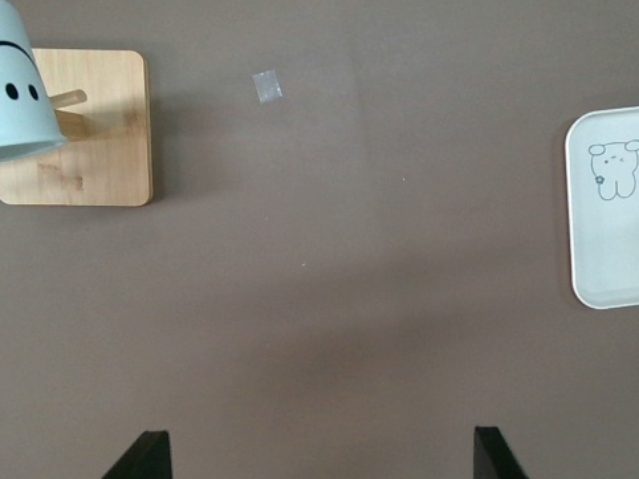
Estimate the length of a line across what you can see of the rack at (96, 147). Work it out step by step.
Physical size ≈ 16.3 cm
Opposite edges: (74, 49), (74, 206)
Size in pixels = 206 - 49 = 157 px
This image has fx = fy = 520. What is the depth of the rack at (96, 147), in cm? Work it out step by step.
Distance = focal length * physical size / size in pixels = 520 * 16.3 / 157 = 54.0 cm
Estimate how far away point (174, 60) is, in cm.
53.8
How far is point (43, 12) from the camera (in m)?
0.527
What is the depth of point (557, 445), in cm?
61.6
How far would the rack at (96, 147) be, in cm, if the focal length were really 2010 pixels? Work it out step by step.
Distance = focal length * physical size / size in pixels = 2010 * 16.3 / 157 = 208.7 cm
